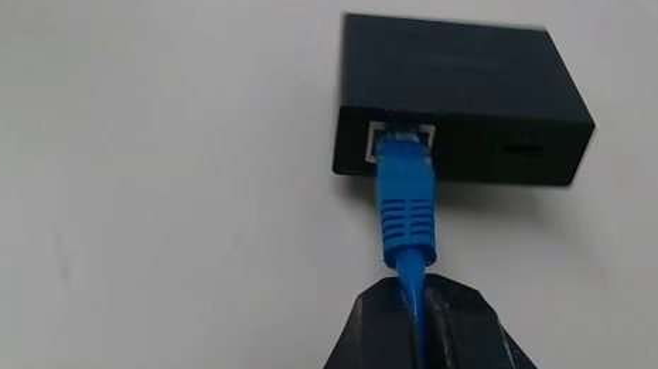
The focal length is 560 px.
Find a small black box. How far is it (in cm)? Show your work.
Location: (490, 92)
Edges: (339, 93), (588, 111)
Size in the image = sqrt((588 - 339)^2 + (111 - 93)^2) = 250 px
True size: about 5.4 cm
Depth = focal length * true size / size in the image = 560 * 5.4 / 250 = 12.1 cm
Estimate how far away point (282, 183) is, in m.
0.14
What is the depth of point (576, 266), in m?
0.14
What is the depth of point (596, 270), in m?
0.14
